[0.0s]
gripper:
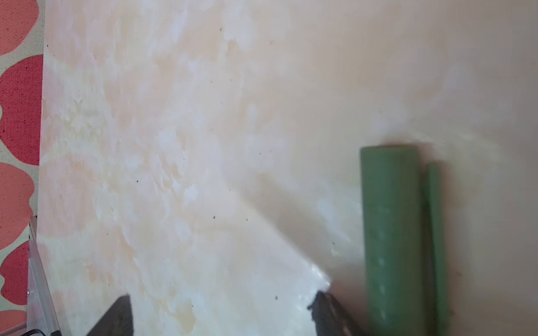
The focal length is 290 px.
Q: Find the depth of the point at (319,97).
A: 9.7 centimetres
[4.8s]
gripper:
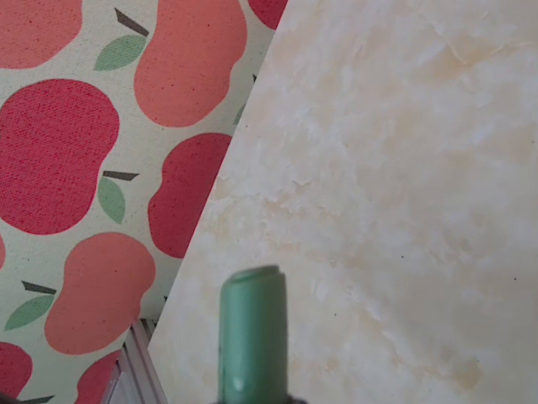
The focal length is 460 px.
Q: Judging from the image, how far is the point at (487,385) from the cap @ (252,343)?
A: 24.5 centimetres
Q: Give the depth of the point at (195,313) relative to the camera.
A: 55.8 centimetres
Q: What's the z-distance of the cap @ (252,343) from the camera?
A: 9.3 centimetres
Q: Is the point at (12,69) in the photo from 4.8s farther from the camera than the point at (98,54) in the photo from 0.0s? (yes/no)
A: yes
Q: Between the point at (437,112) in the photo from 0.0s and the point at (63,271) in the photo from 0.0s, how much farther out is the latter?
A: 26.3 centimetres
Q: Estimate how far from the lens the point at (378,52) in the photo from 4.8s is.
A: 40.6 centimetres
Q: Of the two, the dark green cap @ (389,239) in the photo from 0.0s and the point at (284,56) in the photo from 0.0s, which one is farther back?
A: the point at (284,56) in the photo from 0.0s
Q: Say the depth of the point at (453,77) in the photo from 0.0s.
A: 7.5 centimetres
